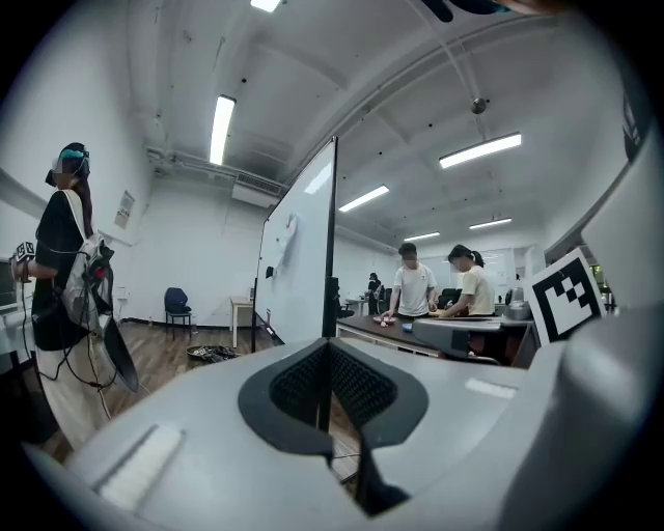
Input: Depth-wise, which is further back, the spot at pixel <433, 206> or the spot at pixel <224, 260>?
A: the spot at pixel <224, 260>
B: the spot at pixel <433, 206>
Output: B
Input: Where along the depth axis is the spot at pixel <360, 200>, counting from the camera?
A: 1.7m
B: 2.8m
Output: B
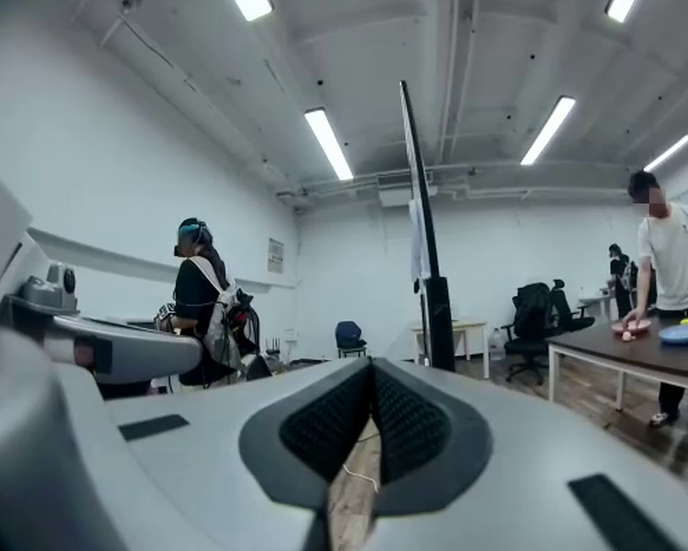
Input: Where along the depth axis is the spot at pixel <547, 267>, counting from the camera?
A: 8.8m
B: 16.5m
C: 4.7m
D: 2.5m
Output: D
